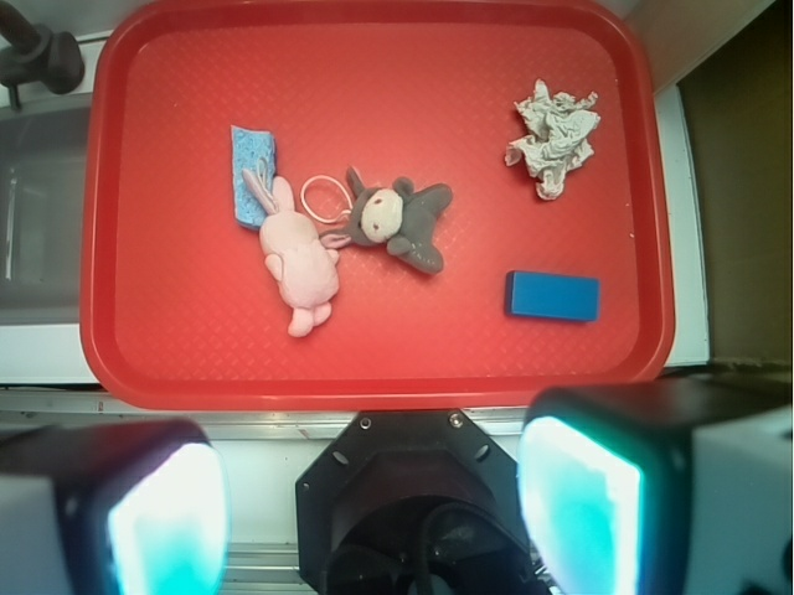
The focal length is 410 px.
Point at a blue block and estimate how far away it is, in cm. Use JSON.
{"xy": [551, 295], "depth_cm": 27.9}
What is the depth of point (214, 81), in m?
0.297
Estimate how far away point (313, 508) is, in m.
0.257
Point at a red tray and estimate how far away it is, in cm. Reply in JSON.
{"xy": [113, 311], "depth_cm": 28.3}
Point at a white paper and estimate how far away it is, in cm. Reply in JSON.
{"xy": [551, 135], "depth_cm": 26.9}
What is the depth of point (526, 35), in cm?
30.4
